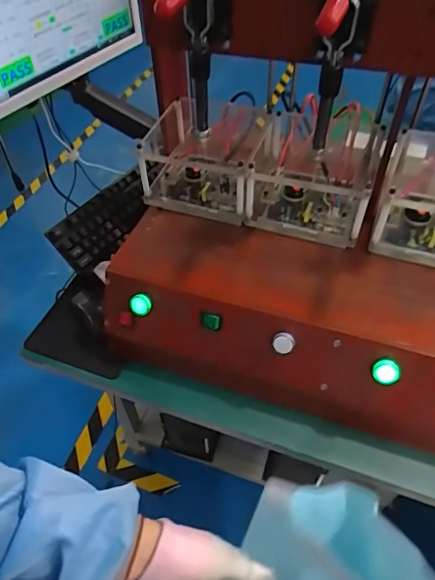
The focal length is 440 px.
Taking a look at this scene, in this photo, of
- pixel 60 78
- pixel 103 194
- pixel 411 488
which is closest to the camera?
pixel 411 488

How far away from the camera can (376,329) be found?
1.776ft

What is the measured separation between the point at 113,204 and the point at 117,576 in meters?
0.623

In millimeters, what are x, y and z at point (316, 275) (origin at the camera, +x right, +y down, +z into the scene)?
(129, -17, 587)

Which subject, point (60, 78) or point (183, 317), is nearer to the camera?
point (183, 317)

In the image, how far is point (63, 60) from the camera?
0.677 meters

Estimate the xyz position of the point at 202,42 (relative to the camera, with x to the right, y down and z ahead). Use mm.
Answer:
(-17, -271, 505)

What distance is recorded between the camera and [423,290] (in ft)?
1.868

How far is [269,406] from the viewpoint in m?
0.633

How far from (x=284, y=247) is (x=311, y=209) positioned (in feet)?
0.218

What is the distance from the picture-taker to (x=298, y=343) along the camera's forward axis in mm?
561

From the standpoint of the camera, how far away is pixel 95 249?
2.552 feet

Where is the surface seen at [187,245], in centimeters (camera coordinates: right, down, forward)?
(-4.2, -6.2, 62.9)

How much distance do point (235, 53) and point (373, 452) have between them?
53.8 cm

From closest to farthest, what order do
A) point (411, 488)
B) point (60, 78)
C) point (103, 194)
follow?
1. point (411, 488)
2. point (60, 78)
3. point (103, 194)

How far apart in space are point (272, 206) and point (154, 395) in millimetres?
336

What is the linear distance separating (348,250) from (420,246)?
9.1cm

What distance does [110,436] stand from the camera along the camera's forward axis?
128.7 centimetres

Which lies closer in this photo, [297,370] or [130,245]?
[297,370]

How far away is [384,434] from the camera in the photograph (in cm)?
58.4

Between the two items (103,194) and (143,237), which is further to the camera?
(103,194)

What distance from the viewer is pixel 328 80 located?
1.600 feet

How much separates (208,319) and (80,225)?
1.105 ft
